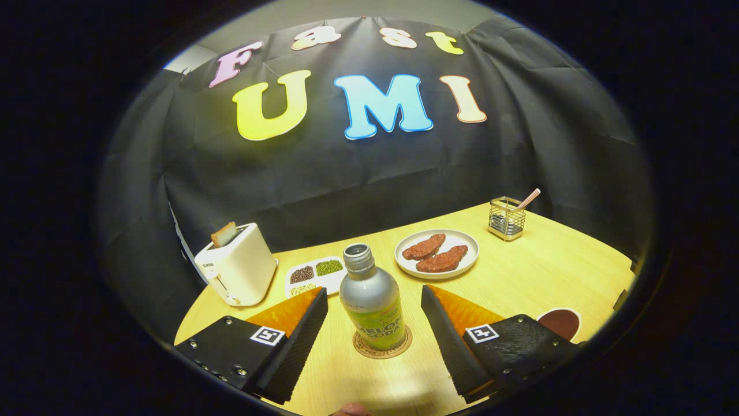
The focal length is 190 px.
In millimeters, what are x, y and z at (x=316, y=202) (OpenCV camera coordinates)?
(-197, -50, 605)

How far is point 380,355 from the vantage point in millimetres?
189

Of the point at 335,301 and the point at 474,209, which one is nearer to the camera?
the point at 335,301

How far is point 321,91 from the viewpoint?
0.495m

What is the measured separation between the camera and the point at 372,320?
14.9 centimetres

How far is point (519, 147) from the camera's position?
0.669 meters

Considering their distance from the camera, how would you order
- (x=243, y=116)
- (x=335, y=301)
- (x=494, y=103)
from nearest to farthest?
(x=335, y=301)
(x=243, y=116)
(x=494, y=103)

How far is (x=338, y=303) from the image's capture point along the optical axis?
0.321 meters

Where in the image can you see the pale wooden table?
(548,271)

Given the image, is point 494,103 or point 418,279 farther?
point 494,103

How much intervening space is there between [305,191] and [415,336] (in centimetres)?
55.3

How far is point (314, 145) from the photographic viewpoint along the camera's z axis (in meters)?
0.551

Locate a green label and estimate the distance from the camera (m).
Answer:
(377, 328), 0.157 m

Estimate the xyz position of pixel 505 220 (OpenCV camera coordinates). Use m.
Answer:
(0.368, 0.015, 0.446)

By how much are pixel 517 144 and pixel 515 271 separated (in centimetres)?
76.5

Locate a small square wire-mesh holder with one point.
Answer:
[506, 218]

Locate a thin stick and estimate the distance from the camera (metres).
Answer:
[527,199], 0.369 metres

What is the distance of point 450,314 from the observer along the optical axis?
0.310ft

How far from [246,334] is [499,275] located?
0.394m

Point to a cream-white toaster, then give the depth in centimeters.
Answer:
(236, 264), 27.8 centimeters

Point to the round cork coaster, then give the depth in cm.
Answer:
(379, 355), 18.9 cm

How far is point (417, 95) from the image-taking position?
56.4cm

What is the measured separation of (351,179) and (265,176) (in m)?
0.295
